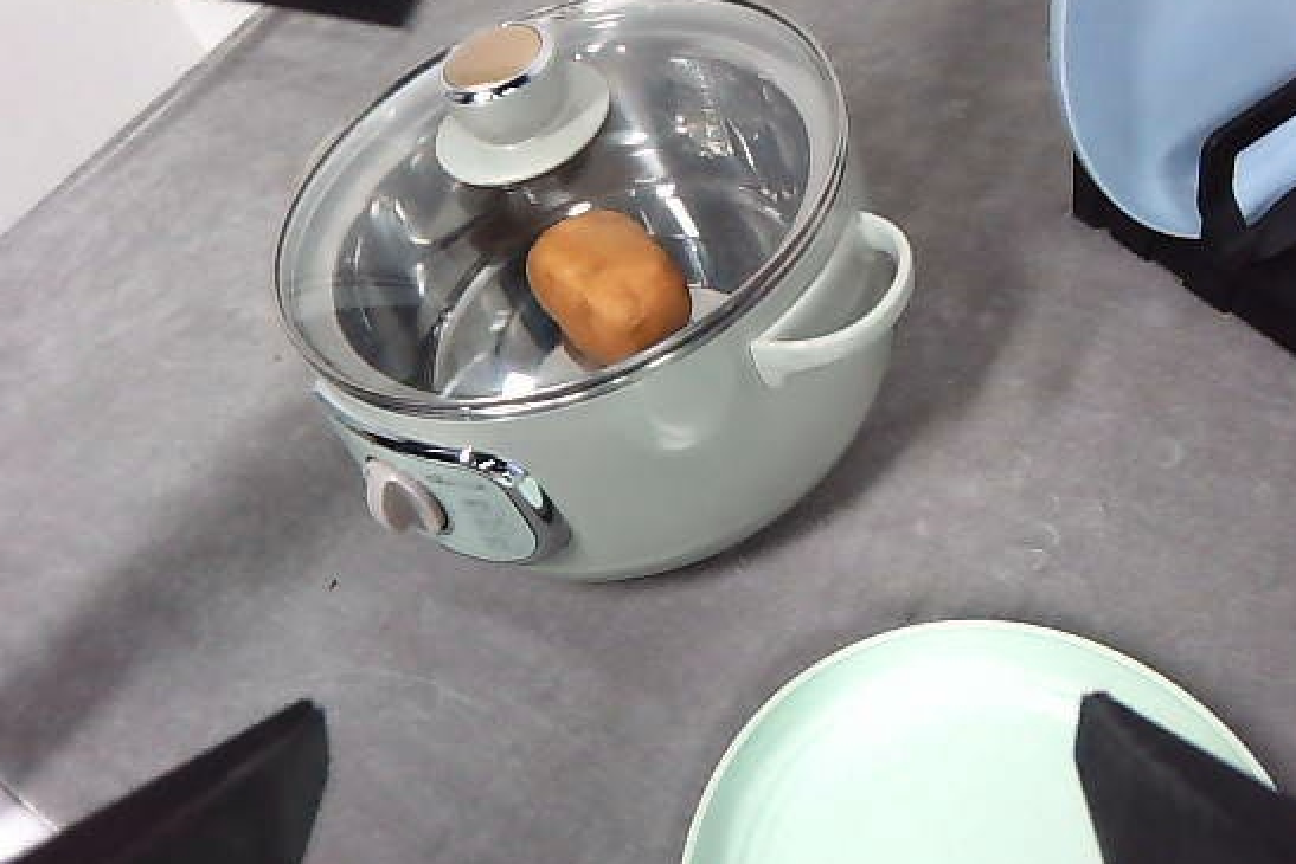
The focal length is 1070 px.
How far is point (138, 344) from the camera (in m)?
0.67
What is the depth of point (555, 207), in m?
0.53
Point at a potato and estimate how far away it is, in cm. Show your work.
Pixel: (605, 282)
Endpoints: (556, 321), (657, 246)
Apparent size = √((657 - 556)² + (321 - 246)²) = 126 px
True size ≈ 5.7 cm
Depth = focal length × true size / apparent size = 1070 × 5.7 / 126 = 48.4 cm
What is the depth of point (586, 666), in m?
0.46
